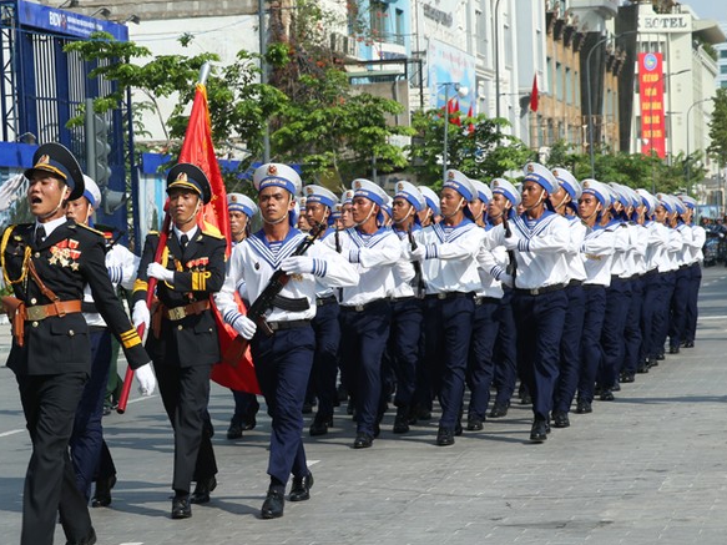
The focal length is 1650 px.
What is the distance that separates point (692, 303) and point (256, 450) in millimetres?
10958

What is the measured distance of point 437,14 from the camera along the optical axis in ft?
197

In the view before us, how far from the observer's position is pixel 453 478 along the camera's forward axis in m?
10.7

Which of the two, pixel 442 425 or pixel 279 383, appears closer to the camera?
pixel 279 383

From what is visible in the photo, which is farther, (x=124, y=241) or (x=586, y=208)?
(x=124, y=241)

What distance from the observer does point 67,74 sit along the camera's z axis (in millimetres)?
42150

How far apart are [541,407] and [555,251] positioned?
1.30 metres

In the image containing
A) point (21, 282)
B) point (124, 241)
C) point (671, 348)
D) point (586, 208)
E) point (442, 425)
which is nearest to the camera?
point (21, 282)

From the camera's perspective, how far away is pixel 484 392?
13376 millimetres

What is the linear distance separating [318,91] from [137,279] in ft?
92.1

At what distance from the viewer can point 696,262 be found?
2238 centimetres

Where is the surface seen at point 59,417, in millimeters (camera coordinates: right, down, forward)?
(-1439, 684, 7795)

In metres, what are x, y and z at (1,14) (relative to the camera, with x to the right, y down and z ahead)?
(-8.75, -6.24, 39.87)

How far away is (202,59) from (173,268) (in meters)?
18.3

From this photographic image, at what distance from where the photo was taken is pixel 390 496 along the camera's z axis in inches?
393

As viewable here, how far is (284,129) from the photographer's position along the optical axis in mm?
32999

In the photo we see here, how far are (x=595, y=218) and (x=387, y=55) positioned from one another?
37382 mm

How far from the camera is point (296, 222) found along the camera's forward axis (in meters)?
15.1

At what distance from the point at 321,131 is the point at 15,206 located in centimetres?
670

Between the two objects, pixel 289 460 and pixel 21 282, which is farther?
pixel 289 460

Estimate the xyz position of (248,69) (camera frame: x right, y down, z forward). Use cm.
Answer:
(-201, -357, 2892)

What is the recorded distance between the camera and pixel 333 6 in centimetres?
4941

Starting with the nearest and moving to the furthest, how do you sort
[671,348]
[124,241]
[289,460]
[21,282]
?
[21,282] → [289,460] → [671,348] → [124,241]
